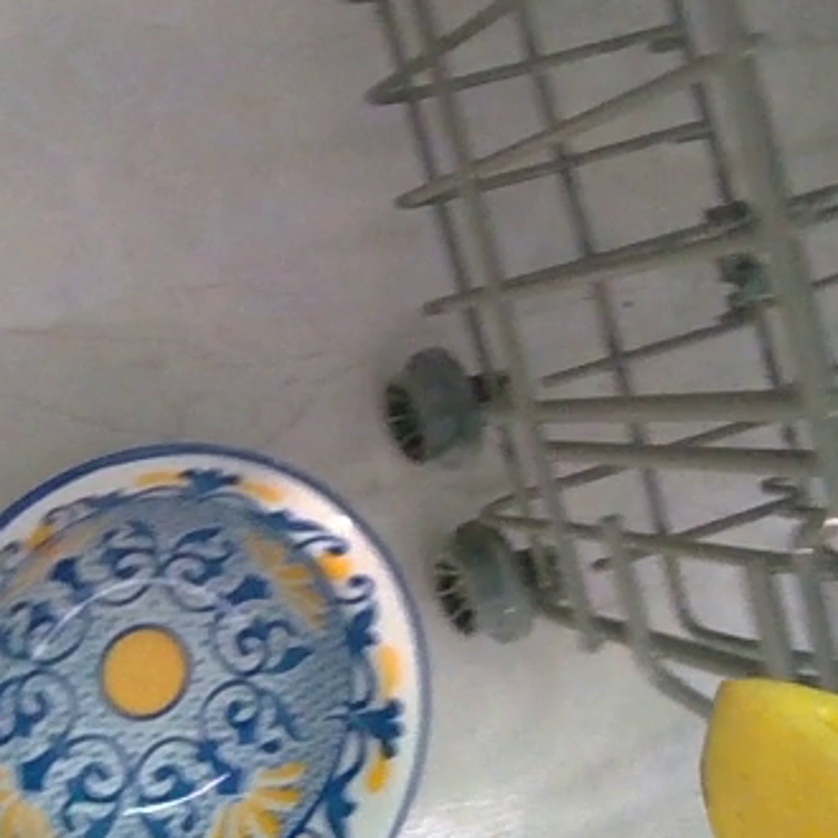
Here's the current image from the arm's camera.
Counting only the direction the gripper points, the dish rack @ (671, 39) is ahead of the jaw tips by 29 cm.
To line the gripper up with the dish rack, it needs to move 13 cm to the right.
In the gripper's own frame, the dish rack's up/down displacement from the approach line is 2 cm up.
